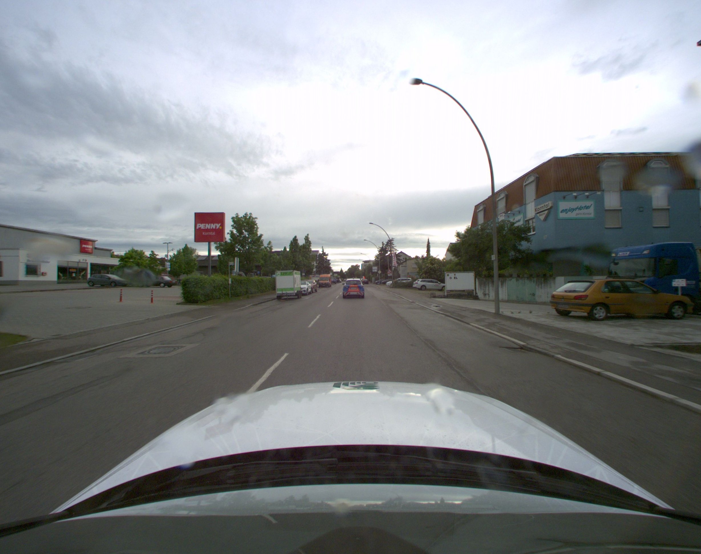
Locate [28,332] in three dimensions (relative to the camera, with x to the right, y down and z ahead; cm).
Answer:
(-925, 158, 796)

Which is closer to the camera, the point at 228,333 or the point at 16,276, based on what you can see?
the point at 228,333

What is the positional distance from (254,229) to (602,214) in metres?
28.7

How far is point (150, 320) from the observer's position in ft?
36.6

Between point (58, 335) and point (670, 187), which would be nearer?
point (58, 335)

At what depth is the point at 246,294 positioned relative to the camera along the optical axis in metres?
24.1

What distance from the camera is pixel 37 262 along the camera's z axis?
3450 centimetres

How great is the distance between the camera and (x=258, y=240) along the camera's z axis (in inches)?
1005

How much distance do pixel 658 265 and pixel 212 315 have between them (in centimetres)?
2056

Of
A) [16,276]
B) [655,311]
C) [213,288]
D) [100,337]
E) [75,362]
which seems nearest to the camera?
[75,362]

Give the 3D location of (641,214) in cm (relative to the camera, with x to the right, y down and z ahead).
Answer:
(2295, -485, 2169)

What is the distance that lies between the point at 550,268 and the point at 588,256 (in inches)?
128

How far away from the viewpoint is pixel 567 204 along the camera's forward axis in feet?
71.2

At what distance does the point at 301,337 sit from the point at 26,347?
21.4 feet

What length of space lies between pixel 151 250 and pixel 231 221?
20.7 m

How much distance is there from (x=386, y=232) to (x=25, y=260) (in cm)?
4586

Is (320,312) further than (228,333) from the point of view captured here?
Yes

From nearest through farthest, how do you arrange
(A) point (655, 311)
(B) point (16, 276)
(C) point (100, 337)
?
(C) point (100, 337), (A) point (655, 311), (B) point (16, 276)

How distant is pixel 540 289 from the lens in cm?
2170

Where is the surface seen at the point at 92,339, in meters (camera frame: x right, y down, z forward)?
(-7.14, 1.72, 7.69)

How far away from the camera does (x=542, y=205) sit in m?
23.0

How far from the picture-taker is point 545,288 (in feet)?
71.1

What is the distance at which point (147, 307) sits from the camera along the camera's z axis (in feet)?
47.7
